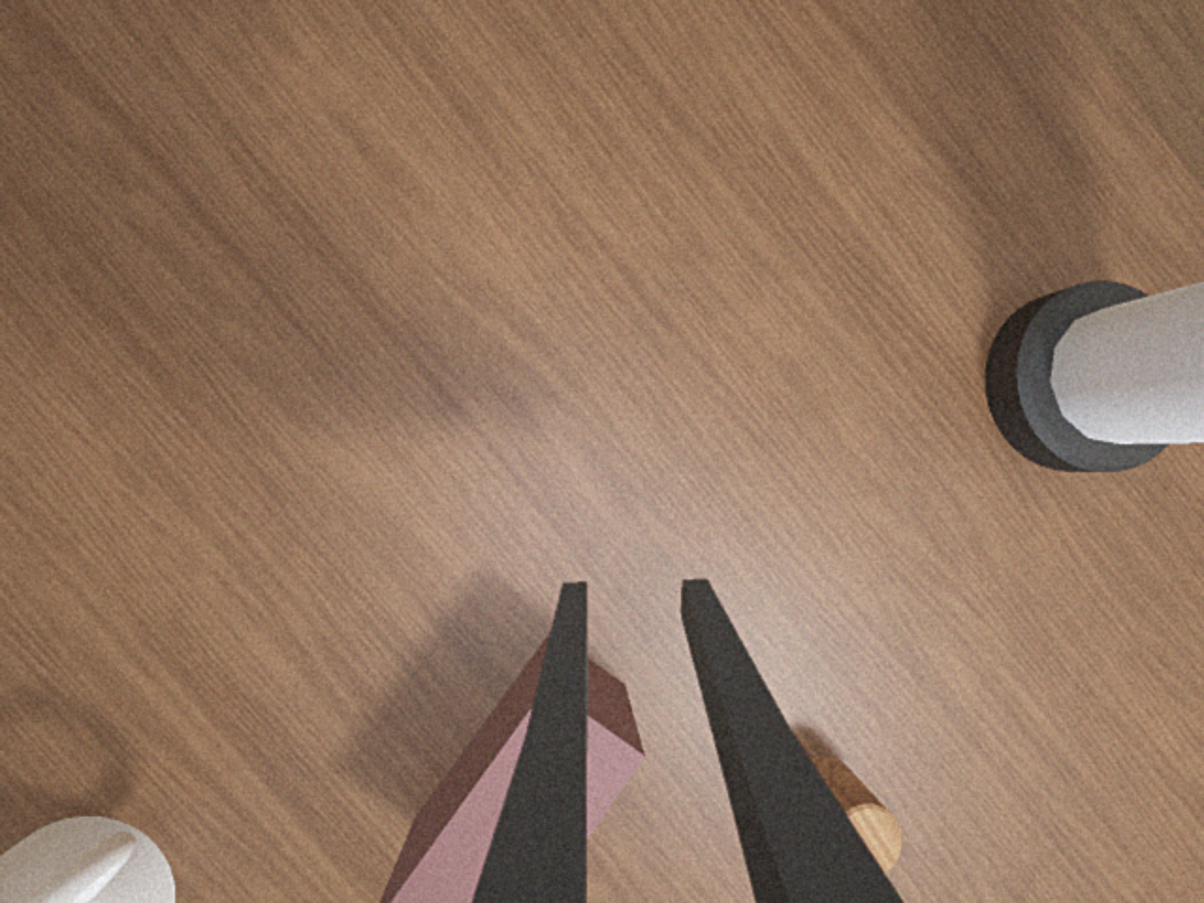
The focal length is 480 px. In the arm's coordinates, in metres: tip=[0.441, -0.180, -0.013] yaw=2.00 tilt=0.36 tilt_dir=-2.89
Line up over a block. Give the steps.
Block: pixel (484, 777)
Spot straight below the gripper: (606, 542)
Error right in the image ≈ -0.049 m
Error up in the image ≈ -0.068 m
Image right, in the arm's axes = (cos(yaw), sin(yaw)) = (cos(2.00), sin(2.00)) = (-0.416, 0.909)
Image up, in the arm's axes = (-sin(yaw), cos(yaw)) = (-0.909, -0.416)
Move = error right * image right + error up * image up = -0.049 * (-0.416, 0.909) + (-0.068) * (-0.909, -0.416) = (0.082, -0.016) m
Target = tip + move = (0.441, -0.180) + (0.082, -0.016) = (0.523, -0.196) m
Length of the move = sqrt(0.082^2 + (-0.016)^2) = 0.084 m
Already lined up (within 0.02 m)? 0.084 >= 0.02, so no
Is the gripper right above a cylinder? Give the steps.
Cylinder: pixel (864, 811)
Spot straight below the gripper: (606, 542)
Error right in the image ≈ 0.098 m
Error up in the image ≈ -0.105 m
Image right, in the arm's axes = (cos(yaw), sin(yaw)) = (cos(2.00), sin(2.00)) = (-0.416, 0.909)
Image up, in the arm's axes = (-sin(yaw), cos(yaw)) = (-0.909, -0.416)
Move = error right * image right + error up * image up = 0.098 * (-0.416, 0.909) + (-0.105) * (-0.909, -0.416) = (0.055, 0.133) m
Target = tip + move = (0.441, -0.180) + (0.055, 0.133) = (0.496, -0.047) m
Length of the move = sqrt(0.055^2 + 0.133^2) = 0.144 m
Lined up (within 0.02 m)? 0.144 >= 0.02, so no
